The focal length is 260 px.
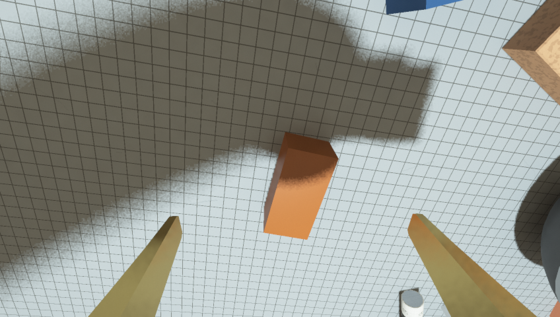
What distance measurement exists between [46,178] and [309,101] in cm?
18.3

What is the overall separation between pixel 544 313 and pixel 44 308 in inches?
18.99

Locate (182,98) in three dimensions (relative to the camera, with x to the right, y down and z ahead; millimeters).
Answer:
(-59, -36, 158)

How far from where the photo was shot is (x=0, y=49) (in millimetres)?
142

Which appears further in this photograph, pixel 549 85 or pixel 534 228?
pixel 534 228

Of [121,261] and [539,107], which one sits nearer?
[539,107]

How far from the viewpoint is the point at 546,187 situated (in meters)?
0.200

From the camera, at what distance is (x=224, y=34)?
14.4 cm

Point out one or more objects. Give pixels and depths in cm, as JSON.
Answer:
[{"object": "block", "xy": [298, 185], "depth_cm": 15.9}]

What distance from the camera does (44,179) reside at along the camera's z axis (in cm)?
17.7

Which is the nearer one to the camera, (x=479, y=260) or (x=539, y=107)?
(x=539, y=107)

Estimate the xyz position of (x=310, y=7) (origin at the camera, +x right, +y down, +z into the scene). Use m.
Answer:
(0.016, -0.081, 0.140)

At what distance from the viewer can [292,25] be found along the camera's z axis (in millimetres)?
144

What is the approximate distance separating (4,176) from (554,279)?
1.228ft

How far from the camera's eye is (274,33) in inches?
5.71

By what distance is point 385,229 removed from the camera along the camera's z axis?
0.211 metres

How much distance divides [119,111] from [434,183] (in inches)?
8.64

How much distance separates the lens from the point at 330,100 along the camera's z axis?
0.163 m
